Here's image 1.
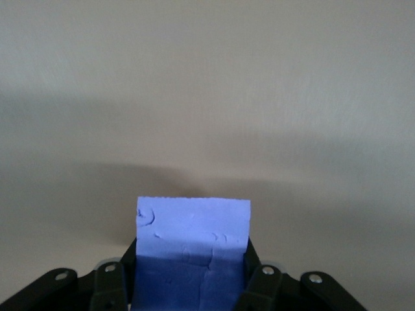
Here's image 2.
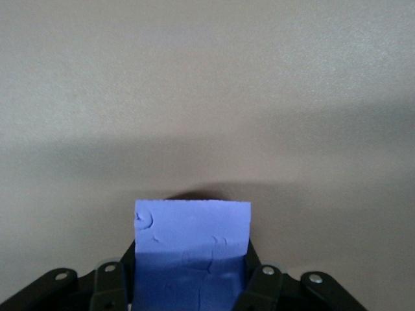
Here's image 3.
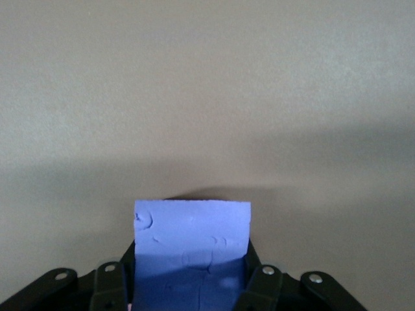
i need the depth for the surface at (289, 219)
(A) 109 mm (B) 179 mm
B
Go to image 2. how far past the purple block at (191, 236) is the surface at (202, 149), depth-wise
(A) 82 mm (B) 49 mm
B
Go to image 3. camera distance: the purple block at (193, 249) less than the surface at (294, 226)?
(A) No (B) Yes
B
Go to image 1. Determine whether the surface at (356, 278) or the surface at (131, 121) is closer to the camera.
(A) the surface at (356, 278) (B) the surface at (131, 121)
B
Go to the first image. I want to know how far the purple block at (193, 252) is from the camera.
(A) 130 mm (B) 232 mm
A
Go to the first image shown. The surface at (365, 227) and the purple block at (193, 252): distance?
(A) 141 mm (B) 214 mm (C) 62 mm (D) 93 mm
B
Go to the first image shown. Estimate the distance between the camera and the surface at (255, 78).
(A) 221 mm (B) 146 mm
A
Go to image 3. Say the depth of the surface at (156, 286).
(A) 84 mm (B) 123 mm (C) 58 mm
B
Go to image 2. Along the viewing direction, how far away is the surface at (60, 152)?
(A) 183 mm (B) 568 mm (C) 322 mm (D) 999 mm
A
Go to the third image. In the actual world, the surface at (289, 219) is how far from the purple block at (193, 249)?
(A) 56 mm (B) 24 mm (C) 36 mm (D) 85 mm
D
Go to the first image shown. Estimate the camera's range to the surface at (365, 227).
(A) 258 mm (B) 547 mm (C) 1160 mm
A
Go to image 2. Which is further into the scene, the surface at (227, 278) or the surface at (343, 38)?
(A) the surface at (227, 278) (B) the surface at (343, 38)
B
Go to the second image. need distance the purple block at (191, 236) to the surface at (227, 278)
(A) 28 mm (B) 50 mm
A
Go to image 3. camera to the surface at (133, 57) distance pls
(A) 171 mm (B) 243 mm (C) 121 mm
A
